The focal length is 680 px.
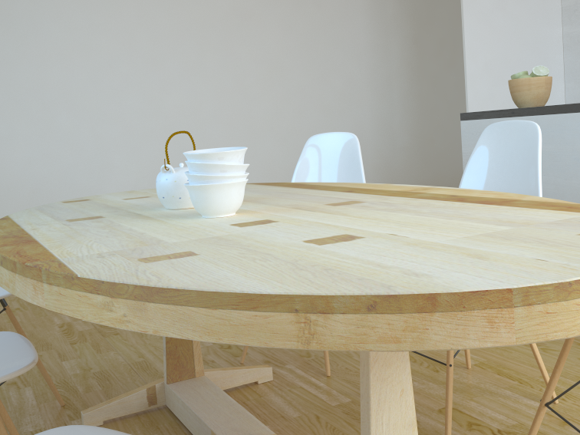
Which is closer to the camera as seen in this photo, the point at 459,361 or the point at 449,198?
the point at 449,198

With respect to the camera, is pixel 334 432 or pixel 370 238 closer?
pixel 370 238

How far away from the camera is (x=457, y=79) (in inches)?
247

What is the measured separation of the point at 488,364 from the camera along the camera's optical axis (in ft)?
8.34

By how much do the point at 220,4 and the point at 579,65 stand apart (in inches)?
107

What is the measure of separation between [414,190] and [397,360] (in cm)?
76

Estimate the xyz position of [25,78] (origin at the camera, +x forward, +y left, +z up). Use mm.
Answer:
(4599, 1781, 938)

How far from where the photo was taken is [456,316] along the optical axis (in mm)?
749

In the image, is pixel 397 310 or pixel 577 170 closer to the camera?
pixel 397 310

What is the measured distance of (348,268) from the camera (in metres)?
0.91

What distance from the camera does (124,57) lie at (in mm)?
4878

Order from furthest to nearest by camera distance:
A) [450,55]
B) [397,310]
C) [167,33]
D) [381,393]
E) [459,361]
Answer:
[450,55] → [167,33] → [459,361] → [381,393] → [397,310]

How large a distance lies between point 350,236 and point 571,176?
2.07 meters

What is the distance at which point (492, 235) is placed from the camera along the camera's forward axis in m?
1.07

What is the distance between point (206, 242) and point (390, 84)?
16.3ft

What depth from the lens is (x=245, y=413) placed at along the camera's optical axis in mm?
2045

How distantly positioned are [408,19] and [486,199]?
4.79 metres

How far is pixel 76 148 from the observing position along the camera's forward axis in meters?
4.78

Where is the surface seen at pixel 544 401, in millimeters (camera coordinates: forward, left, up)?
(1686, -630, -455)

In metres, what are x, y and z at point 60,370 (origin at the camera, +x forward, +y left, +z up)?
(2.88, 0.95, -0.63)

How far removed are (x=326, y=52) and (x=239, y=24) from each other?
0.80 m

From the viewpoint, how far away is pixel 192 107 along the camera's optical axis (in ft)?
16.9

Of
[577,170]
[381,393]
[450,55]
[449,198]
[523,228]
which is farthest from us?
[450,55]
